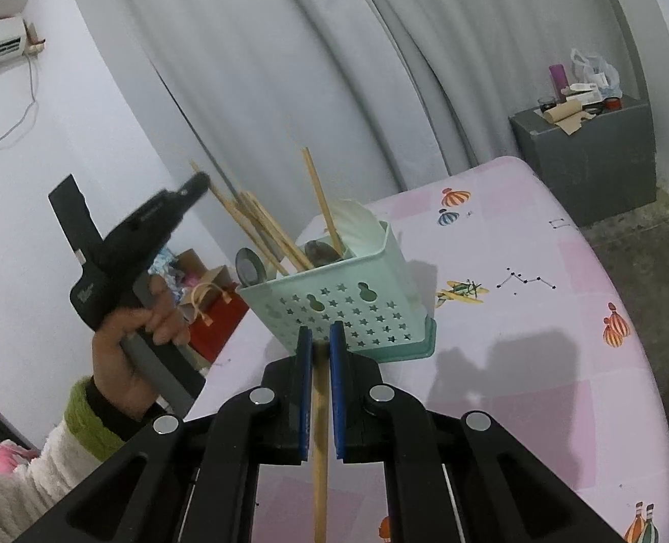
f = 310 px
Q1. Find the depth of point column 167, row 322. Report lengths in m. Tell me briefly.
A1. That's 0.219 m.

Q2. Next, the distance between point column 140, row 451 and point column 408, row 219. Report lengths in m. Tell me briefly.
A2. Straight line: 0.582 m.

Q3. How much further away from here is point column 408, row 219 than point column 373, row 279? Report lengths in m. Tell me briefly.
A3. I'd say 0.315 m.

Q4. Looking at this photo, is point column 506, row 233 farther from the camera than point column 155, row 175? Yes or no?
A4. No.

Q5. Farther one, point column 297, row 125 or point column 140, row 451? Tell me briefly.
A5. That would be point column 297, row 125.

